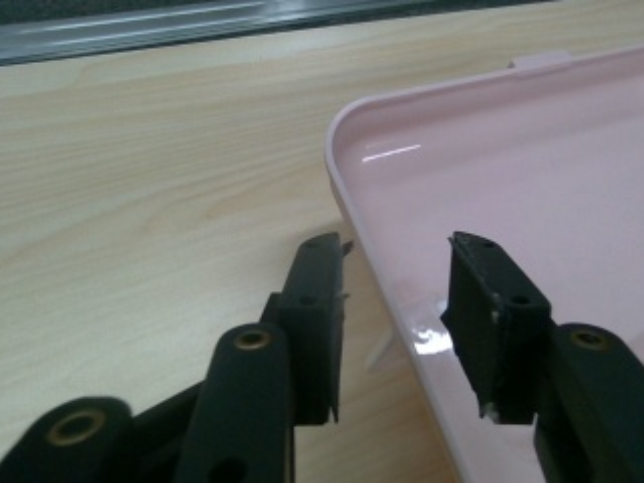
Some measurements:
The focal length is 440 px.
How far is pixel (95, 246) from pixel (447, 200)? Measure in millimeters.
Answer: 179
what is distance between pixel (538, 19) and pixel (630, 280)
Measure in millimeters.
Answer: 234
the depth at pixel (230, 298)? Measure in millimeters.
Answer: 235
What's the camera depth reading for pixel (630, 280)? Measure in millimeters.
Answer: 197
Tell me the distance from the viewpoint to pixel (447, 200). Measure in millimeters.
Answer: 202
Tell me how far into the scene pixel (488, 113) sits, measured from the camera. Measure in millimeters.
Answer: 211
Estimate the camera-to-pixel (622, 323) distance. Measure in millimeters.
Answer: 189
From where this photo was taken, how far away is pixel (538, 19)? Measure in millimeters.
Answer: 328
